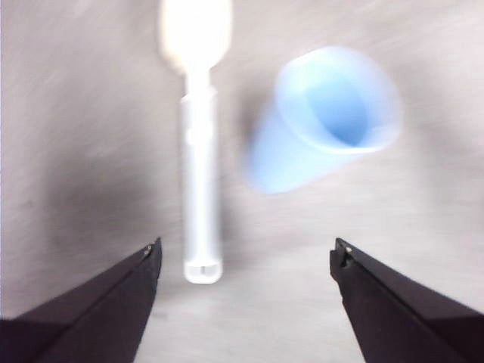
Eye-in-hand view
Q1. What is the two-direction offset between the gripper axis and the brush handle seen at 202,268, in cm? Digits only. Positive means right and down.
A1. [-3.6, 8.8]

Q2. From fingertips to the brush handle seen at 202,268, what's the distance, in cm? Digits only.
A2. 15.1

